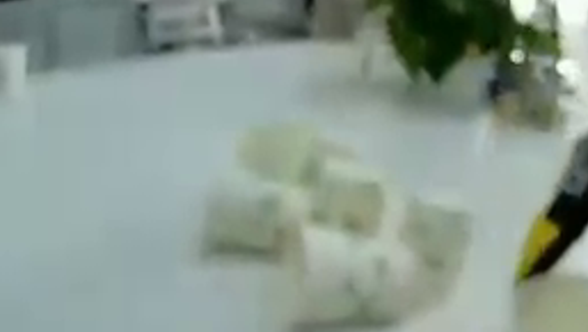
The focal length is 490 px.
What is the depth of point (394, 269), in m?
0.336
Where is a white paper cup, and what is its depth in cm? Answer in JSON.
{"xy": [257, 214], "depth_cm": 40.2}
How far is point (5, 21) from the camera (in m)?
0.916
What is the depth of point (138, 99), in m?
0.808
